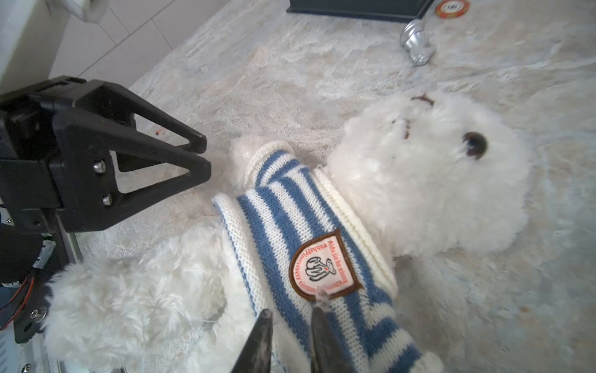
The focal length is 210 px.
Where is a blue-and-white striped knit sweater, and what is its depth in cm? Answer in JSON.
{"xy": [292, 209], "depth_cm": 13.5}
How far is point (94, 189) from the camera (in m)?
0.122
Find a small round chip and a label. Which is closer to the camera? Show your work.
Small round chip: pixel (444, 12), depth ~ 29.4 cm
Label: pixel (319, 264), depth ~ 11.9 cm
Compare the depths: 11.9 < 29.4
Answer: label
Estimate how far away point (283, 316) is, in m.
0.113
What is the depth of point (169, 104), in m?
0.385
